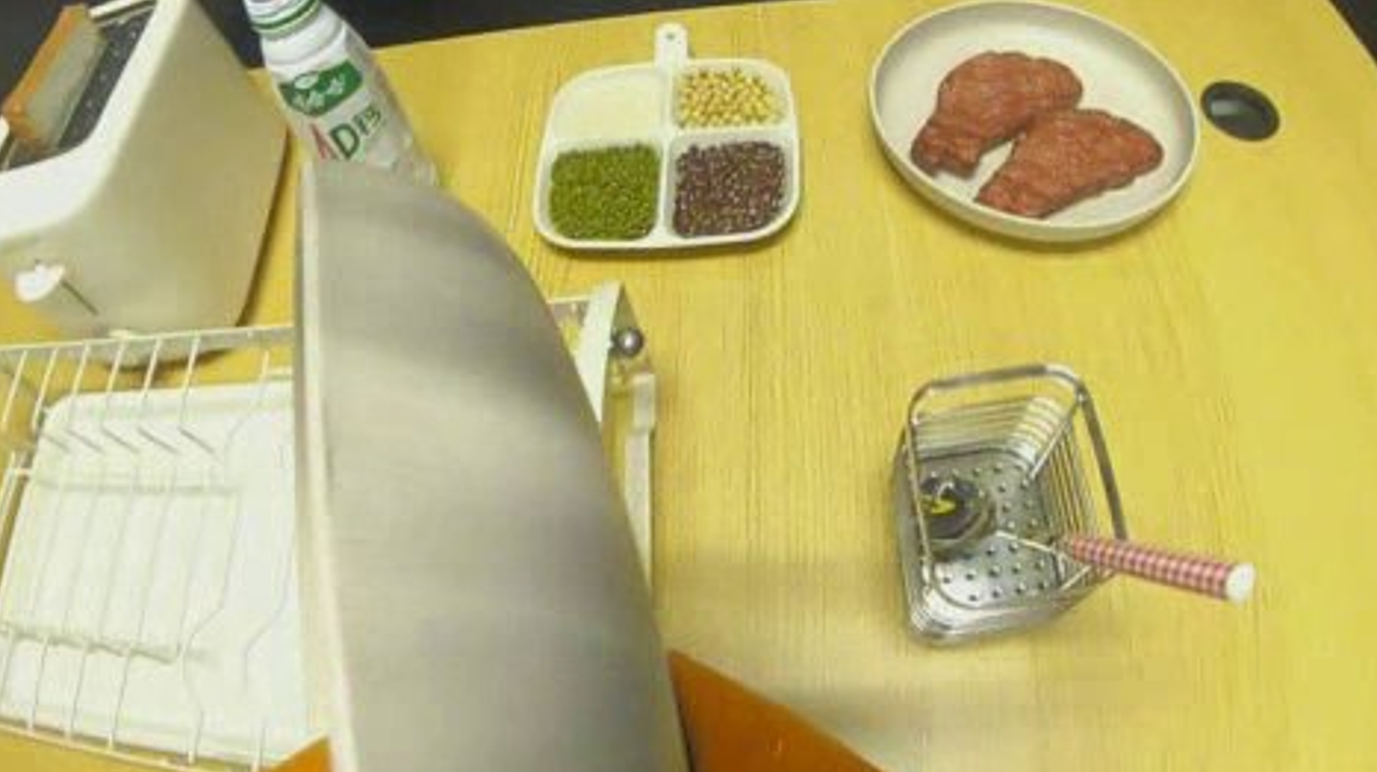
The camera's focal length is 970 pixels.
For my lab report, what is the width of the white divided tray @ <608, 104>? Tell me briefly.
15.8 cm
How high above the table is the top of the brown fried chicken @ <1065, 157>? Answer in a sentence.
Its top is 2.0 cm up.
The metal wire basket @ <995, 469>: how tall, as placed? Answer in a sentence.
It's 7.6 cm tall.
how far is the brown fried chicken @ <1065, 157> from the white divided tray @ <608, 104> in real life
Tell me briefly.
Roughly 28.9 cm.
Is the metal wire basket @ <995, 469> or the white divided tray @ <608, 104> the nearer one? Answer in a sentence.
The metal wire basket is closest.
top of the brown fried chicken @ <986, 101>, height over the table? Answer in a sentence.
It reaches 2.1 cm.
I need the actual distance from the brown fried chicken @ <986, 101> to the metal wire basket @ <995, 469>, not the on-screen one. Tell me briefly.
Approximately 27.3 cm.
